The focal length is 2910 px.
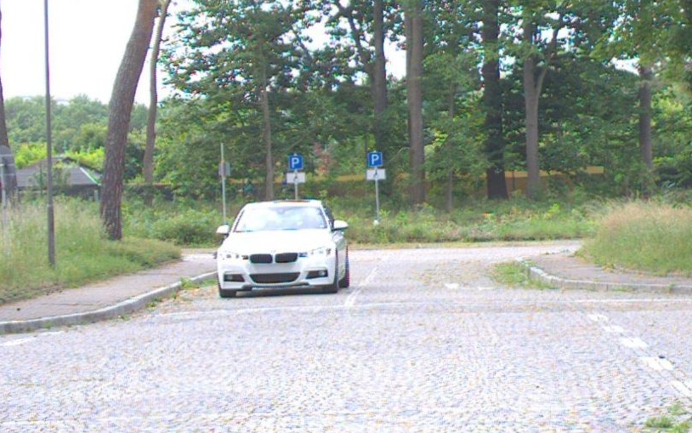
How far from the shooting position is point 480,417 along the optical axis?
18709 mm

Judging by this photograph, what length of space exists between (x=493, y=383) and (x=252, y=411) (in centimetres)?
286

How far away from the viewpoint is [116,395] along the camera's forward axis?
71.0 ft

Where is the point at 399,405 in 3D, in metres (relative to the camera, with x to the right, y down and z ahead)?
(0.37, 1.28, 19.85)

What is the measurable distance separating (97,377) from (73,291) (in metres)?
19.9

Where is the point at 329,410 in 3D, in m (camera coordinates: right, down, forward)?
(-0.11, 1.29, 19.53)

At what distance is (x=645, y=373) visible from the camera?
22591mm

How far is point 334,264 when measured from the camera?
43429mm

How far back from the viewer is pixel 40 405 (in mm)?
20894

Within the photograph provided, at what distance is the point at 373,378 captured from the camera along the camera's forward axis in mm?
22553

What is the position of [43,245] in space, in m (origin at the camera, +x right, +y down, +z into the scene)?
(-4.78, 0.46, 46.37)

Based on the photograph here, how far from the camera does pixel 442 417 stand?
18675mm

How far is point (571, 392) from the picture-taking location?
2086cm

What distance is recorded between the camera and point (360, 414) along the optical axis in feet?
63.2
